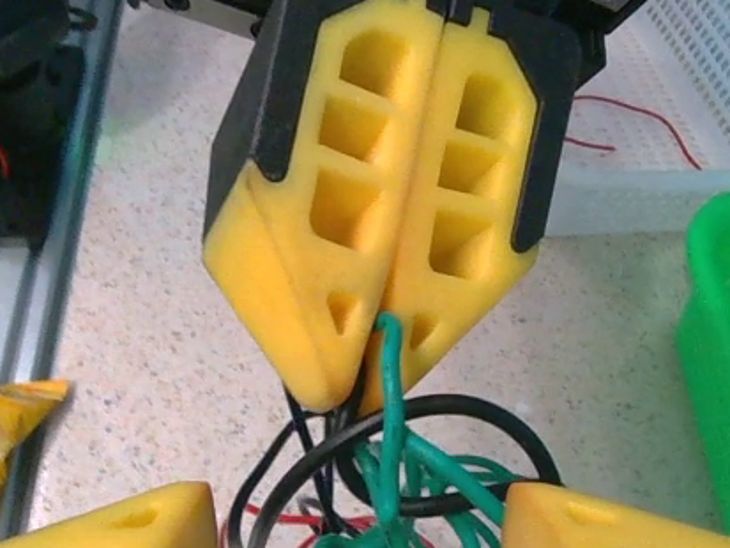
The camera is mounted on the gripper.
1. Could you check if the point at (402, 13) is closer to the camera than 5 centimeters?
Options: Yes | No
No
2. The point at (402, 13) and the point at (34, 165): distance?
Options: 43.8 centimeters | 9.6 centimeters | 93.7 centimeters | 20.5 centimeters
43.8 centimeters
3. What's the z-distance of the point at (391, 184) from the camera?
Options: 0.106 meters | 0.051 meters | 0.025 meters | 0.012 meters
0.106 meters
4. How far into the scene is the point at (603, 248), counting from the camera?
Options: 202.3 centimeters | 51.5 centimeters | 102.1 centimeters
51.5 centimeters
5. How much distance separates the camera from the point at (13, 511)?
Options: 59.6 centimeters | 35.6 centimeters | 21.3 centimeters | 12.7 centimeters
35.6 centimeters
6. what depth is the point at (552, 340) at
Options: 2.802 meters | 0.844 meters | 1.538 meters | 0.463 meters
0.463 meters
